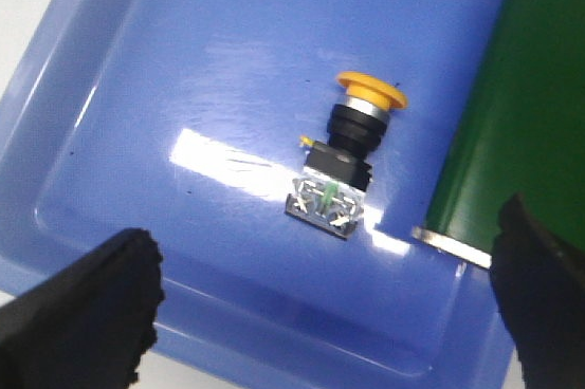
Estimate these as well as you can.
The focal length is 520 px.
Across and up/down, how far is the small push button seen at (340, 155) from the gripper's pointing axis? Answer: Aligning the claw with the small push button seen at (340, 155) in the end effector's frame takes 0.3 inches to the right and 0.9 inches down.
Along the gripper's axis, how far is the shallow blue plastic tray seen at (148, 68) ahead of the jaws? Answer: Something like 7.0 inches.
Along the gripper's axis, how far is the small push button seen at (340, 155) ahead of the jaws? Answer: Something like 5.2 inches.
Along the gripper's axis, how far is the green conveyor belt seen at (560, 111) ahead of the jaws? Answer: Something like 4.0 inches.
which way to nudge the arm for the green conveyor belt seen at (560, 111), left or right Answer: Right for the green conveyor belt seen at (560, 111).
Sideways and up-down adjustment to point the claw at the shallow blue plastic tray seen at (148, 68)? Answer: Shift it 3.6 inches to the left and 0.4 inches up.
